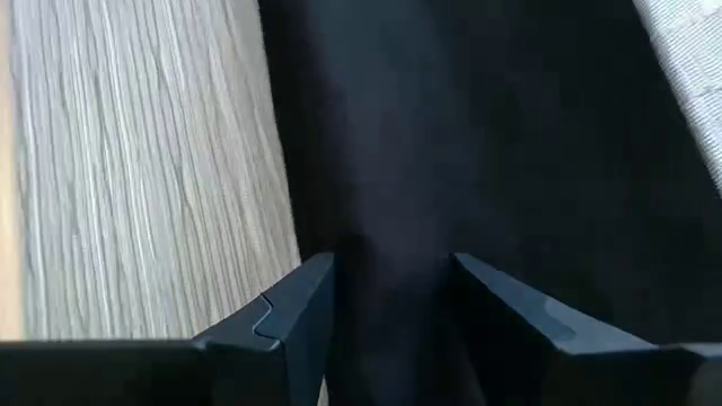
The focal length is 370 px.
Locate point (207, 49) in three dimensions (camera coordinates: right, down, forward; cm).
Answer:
(-6.2, -6.3, 14.7)

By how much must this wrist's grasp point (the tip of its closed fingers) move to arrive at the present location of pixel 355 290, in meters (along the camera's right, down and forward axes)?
(-0.012, 0.009, 0.007)

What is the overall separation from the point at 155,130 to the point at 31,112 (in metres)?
0.06

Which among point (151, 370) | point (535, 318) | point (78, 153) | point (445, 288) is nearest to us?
point (151, 370)

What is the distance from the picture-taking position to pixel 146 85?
147 mm

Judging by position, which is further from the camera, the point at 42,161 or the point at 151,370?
the point at 42,161

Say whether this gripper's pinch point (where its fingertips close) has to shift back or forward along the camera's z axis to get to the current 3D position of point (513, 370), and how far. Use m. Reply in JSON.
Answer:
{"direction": "back", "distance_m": 0.039}

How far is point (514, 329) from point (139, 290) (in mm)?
124

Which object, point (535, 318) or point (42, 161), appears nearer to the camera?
point (535, 318)

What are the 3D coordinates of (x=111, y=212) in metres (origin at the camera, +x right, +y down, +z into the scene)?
(-0.095, 0.003, 0.138)

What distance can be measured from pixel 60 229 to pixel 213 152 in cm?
6.7

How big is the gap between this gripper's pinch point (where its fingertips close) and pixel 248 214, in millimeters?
55

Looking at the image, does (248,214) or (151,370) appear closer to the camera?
(151,370)

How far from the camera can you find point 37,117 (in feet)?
0.50

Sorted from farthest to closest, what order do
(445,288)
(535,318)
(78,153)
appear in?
(78,153)
(445,288)
(535,318)

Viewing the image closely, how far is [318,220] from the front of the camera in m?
0.12

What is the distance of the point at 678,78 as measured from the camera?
0.395 ft

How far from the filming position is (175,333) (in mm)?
123

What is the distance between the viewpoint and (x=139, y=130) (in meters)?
0.14

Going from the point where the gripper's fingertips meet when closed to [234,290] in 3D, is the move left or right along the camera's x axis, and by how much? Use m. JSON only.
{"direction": "left", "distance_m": 0.054}

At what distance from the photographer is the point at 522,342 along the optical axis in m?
0.07

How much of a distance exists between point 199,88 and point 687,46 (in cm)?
17.4

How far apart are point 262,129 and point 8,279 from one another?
112 mm

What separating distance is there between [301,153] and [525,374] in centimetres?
9.4

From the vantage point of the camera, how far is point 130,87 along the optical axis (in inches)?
5.86

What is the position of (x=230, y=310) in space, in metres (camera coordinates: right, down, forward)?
(-0.044, 0.036, 0.122)

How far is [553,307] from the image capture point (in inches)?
2.77
